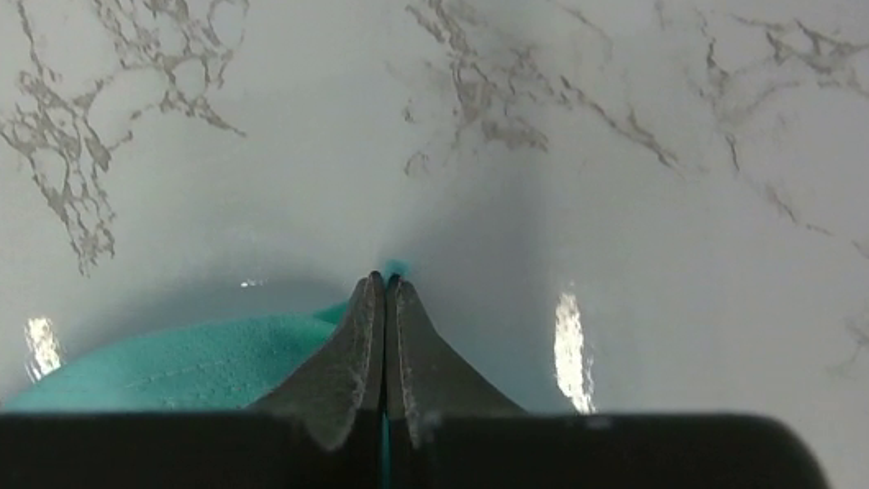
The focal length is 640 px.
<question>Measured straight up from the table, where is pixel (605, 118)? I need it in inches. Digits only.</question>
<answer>0.0</answer>
